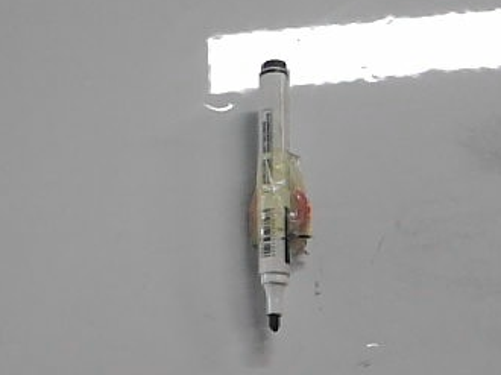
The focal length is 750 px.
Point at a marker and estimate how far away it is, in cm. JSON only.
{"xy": [274, 192], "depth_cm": 35.4}
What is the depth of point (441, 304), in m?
0.360
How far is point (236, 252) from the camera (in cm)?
37.0
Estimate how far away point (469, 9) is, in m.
0.421
